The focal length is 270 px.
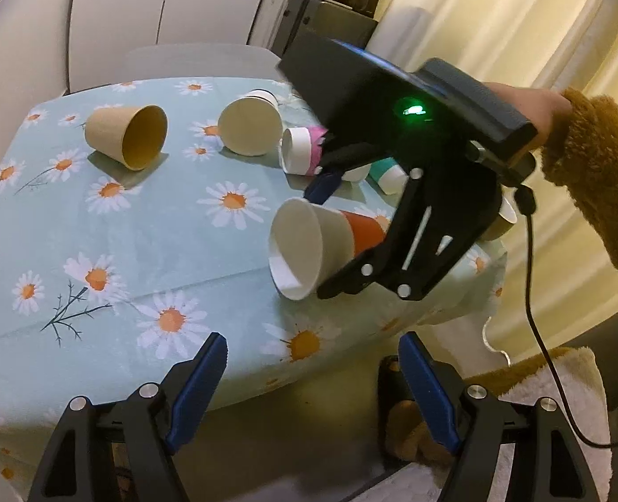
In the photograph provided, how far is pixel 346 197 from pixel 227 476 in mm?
557

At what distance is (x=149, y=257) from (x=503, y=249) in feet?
1.76

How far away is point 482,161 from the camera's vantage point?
0.10 metres

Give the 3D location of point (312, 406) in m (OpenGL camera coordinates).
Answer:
(0.006, -0.346, -0.540)

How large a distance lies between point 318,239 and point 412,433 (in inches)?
17.51

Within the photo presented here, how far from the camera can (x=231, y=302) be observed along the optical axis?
199 mm

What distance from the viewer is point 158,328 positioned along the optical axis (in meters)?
0.17

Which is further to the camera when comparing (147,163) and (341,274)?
(147,163)

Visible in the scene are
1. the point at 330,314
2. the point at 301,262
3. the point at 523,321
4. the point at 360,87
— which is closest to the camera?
the point at 360,87

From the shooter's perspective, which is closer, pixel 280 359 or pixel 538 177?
pixel 280 359

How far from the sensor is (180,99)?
34.7cm

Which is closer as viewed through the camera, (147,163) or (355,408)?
(147,163)

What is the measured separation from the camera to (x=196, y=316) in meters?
0.18

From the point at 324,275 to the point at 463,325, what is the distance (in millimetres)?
907

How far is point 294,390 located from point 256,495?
0.26m

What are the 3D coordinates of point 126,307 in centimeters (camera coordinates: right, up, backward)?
(-13.5, -3.9, -16.6)

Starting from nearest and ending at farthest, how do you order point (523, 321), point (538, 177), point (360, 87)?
point (360, 87) → point (538, 177) → point (523, 321)

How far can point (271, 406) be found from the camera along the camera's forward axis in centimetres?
51.2

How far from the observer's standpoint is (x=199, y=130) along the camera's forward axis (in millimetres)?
312

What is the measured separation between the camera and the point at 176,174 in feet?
0.84

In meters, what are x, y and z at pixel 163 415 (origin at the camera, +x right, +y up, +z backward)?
(-0.045, -0.049, -0.063)

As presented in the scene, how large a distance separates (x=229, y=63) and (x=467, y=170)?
28.27 inches

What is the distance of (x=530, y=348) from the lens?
73.9 centimetres
